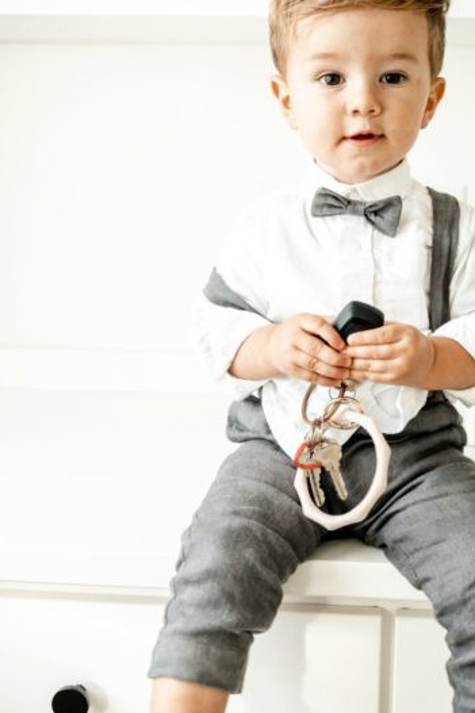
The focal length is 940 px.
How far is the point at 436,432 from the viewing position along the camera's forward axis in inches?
35.5

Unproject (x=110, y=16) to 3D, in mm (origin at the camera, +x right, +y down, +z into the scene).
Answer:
(-152, -410, 1146)

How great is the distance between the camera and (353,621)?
817 mm

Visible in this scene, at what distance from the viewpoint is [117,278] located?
1.43 metres

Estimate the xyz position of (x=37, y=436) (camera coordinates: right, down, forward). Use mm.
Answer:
(-243, 97, 1178)

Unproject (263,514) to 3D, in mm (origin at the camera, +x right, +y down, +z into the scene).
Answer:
(23, 135, 804)

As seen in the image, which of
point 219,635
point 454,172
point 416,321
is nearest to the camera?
point 219,635

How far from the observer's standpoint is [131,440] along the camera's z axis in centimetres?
116

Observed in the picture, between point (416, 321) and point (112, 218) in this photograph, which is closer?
point (416, 321)

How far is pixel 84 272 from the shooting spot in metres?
1.43

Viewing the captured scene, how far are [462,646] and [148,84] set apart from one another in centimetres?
94

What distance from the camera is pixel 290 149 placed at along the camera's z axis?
53.4 inches

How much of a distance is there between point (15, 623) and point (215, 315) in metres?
0.33

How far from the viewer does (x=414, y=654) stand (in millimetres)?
818

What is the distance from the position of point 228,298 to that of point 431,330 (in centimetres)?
20

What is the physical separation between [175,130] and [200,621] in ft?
2.73

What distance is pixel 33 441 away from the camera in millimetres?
1155

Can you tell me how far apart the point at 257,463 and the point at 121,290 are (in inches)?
24.0

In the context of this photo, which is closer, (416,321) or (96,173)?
(416,321)

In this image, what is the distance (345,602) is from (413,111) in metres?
0.44

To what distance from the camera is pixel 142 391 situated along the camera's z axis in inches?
55.7

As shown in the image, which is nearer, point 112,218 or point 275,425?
point 275,425

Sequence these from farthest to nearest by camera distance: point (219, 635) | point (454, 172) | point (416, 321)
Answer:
point (454, 172)
point (416, 321)
point (219, 635)
